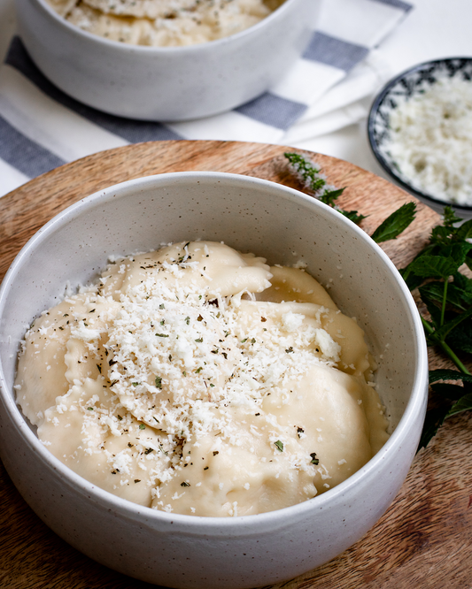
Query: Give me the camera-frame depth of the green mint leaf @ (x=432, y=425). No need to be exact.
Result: 12 in
